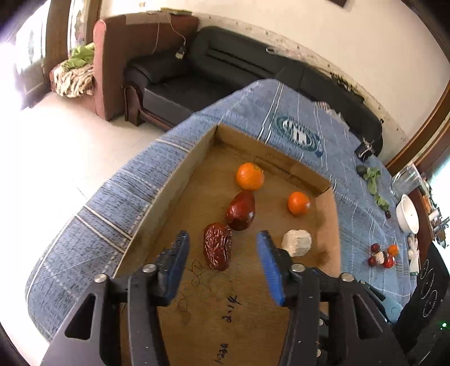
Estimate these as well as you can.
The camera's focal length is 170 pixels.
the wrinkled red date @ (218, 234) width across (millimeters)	24
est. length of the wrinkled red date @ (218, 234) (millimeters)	43
